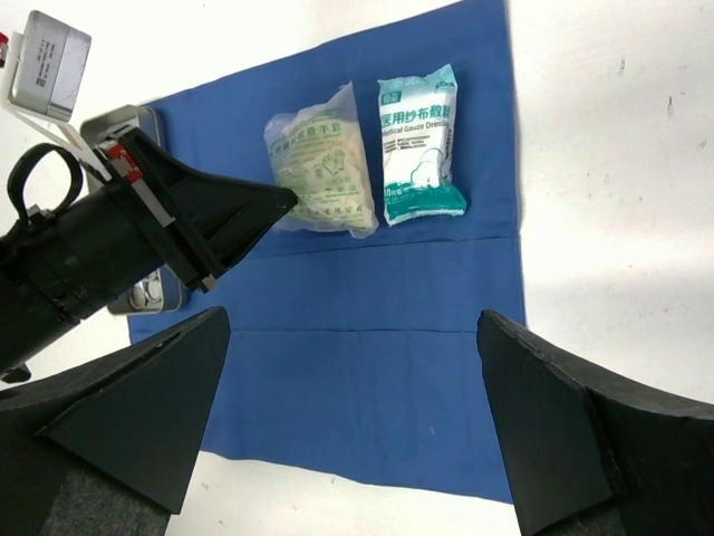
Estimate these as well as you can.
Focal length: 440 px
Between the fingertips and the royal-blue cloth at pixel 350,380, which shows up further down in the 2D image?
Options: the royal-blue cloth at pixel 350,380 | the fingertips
the royal-blue cloth at pixel 350,380
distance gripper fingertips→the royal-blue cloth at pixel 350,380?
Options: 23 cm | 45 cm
23 cm
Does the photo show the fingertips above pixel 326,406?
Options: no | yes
yes
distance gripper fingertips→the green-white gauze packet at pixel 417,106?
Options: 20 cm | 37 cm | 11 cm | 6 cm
20 cm
